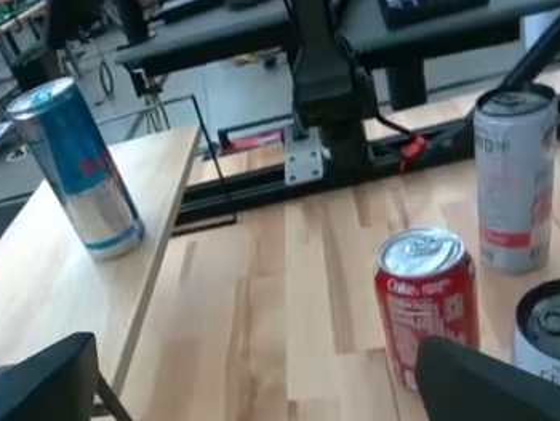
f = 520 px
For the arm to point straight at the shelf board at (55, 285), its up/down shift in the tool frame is 0.104 meters down.
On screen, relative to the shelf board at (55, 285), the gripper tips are lower.
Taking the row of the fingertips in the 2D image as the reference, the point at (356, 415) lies below it.
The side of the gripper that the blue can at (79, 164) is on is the left.
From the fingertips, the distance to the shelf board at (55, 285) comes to 0.343 meters.
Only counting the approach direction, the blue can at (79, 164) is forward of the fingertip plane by 0.292 meters.
